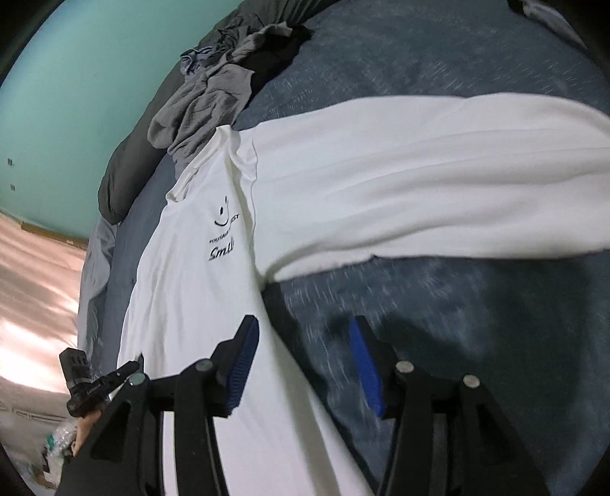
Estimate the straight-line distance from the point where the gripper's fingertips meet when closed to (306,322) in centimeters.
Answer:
3.6

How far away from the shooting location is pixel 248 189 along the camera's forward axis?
232 mm

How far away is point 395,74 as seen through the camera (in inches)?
6.58

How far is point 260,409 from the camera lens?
144mm

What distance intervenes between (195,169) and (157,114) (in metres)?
0.31

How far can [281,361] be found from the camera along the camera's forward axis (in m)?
0.15

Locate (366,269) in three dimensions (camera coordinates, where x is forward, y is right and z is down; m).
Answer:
(0.147, 0.041, 0.005)

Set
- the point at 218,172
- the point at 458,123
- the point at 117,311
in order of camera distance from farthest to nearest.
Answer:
1. the point at 117,311
2. the point at 218,172
3. the point at 458,123

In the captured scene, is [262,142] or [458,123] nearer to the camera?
[458,123]

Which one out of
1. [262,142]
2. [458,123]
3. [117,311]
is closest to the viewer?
[458,123]

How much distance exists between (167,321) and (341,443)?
283 mm

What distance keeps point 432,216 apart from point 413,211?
12 mm

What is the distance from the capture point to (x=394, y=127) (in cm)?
14.4

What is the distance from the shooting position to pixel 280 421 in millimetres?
133

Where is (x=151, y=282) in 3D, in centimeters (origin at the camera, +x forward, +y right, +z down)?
(36.0, -27.9, 3.7)

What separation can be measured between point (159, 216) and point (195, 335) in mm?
393

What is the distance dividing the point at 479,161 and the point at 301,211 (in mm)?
133

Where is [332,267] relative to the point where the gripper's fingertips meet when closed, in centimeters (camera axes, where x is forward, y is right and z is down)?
(3.3, 1.9, -3.3)

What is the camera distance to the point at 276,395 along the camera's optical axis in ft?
0.46

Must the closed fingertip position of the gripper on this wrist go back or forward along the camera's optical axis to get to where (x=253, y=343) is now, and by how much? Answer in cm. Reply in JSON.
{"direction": "back", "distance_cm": 2.4}

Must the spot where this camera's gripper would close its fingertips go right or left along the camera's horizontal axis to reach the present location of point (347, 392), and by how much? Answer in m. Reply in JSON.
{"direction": "right", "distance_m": 0.026}

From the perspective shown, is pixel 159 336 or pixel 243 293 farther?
pixel 159 336

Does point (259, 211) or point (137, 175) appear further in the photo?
point (137, 175)

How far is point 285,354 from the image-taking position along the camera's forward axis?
0.521 ft

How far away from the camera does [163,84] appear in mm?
552

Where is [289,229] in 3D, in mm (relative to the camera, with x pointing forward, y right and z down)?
(181, -11, -25)

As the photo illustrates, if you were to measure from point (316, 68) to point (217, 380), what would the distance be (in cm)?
38.6
